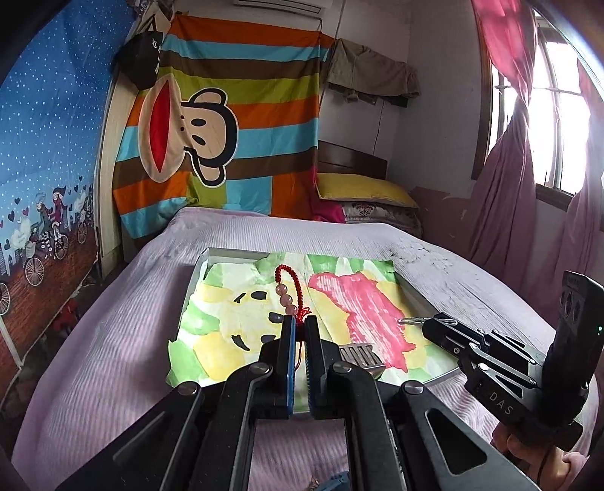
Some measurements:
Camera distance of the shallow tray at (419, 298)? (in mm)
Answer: 357 millimeters
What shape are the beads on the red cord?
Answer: The beads are round.
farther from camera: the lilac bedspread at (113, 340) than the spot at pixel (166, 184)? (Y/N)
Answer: N
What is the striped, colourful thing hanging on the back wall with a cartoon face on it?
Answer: It is a large hanging cloth or curtain with a cartoon monkey on it.
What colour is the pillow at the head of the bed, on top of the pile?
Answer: The pillow on top is yellow.
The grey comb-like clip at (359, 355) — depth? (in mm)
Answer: 182 millimeters
